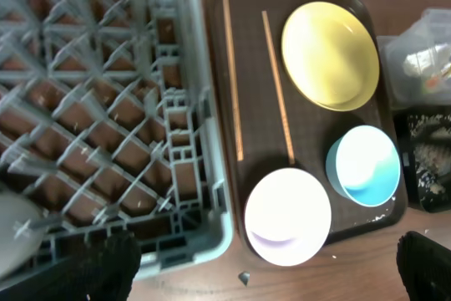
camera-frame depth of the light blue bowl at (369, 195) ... 42 centimetres
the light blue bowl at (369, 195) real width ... 12 centimetres
